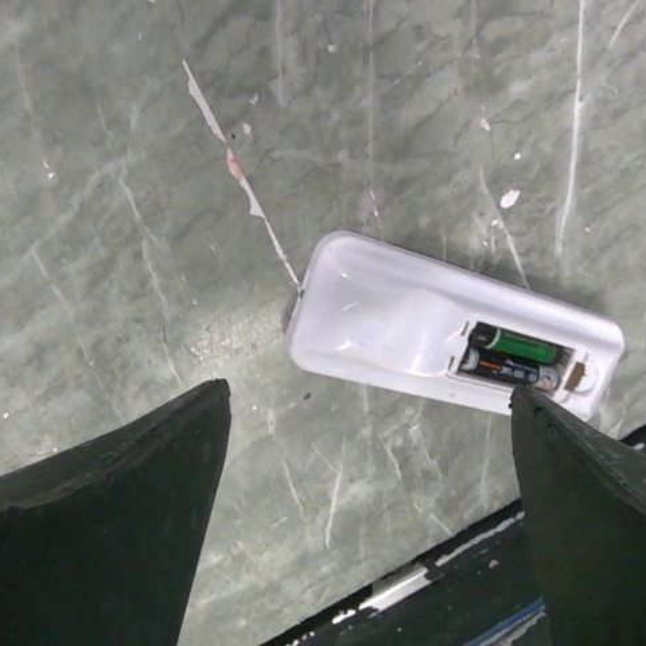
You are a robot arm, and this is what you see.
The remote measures 4.8 centimeters across.
